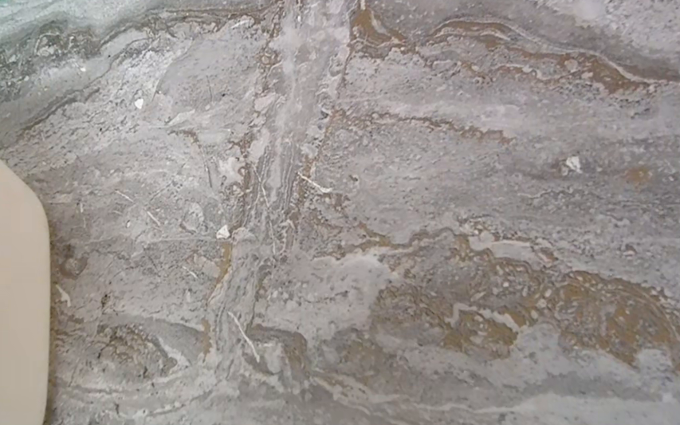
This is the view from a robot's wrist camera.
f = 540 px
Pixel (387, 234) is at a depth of 23.0 cm.
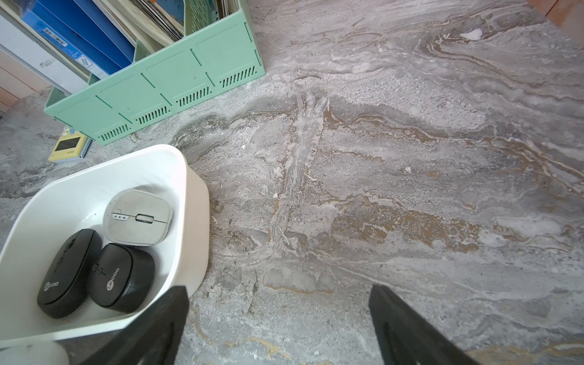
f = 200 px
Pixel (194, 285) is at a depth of 20.7 cm.
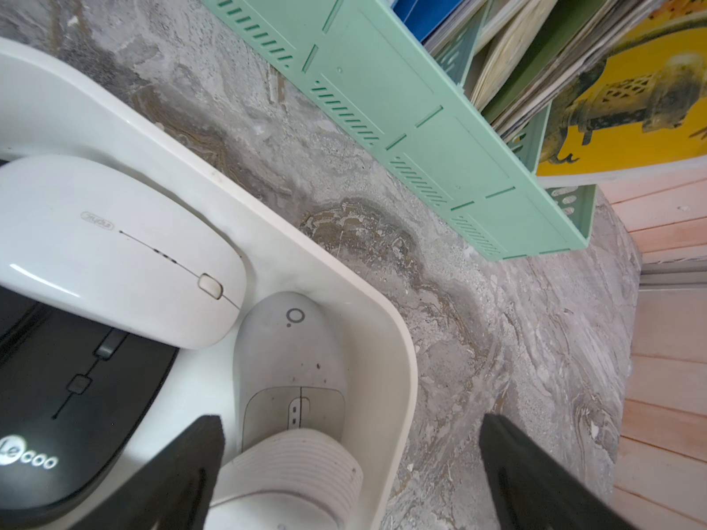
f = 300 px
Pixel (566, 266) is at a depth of 39.3 cm.
